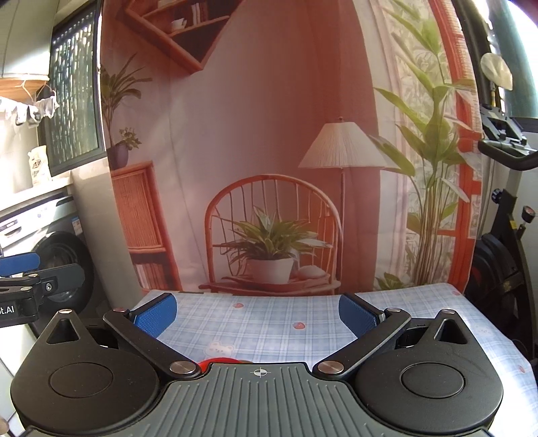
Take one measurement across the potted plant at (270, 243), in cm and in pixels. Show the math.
Actual size ~ 20.8 cm
Edges: (247, 269), (292, 220)
Size in the image = sqrt((292 - 247)**2 + (269 - 220)**2) = 67 px
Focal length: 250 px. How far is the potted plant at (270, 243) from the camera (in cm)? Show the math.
Distance = focal length * actual size / size in the image = 250 * 20.8 / 67 = 77.6 cm
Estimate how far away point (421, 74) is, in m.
0.482
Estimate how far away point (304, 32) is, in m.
0.502
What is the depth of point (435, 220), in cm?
62.3
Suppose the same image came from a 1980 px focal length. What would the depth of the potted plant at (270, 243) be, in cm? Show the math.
Distance = focal length * actual size / size in the image = 1980 * 20.8 / 67 = 614.7 cm
